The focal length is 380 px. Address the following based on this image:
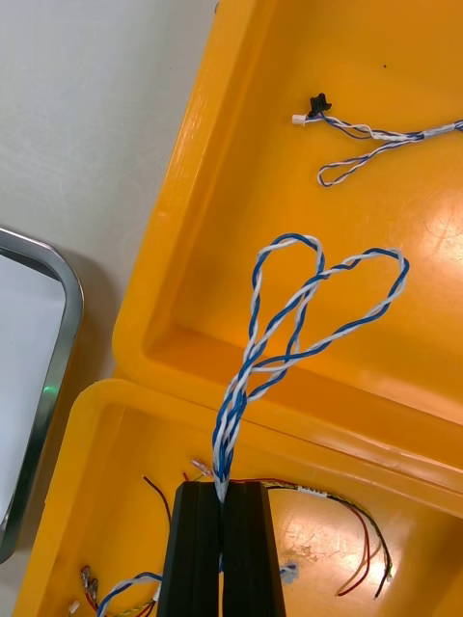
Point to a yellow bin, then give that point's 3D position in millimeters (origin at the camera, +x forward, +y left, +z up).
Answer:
(193, 193), at (191, 15, 58)

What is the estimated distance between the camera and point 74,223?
0.26m

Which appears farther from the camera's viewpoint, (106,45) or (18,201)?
(18,201)

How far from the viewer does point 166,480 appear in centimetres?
29.7

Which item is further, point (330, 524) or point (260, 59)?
point (330, 524)

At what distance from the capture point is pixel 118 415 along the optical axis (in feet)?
0.92

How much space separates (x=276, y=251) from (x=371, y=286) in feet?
0.23

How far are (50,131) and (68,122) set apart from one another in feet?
0.04

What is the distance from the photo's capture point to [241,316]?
0.885 feet

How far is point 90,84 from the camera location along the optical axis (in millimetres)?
240

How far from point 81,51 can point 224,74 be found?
0.12 m

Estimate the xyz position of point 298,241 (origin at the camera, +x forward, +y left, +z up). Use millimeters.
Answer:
(256, -51, 45)

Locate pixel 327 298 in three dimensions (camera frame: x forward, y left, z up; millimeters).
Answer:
(265, -72, 7)

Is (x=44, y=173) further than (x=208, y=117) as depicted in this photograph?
Yes

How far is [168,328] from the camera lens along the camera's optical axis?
0.26 m

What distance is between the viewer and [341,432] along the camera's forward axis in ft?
0.71

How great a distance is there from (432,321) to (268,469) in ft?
0.54

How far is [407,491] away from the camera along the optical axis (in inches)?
8.74
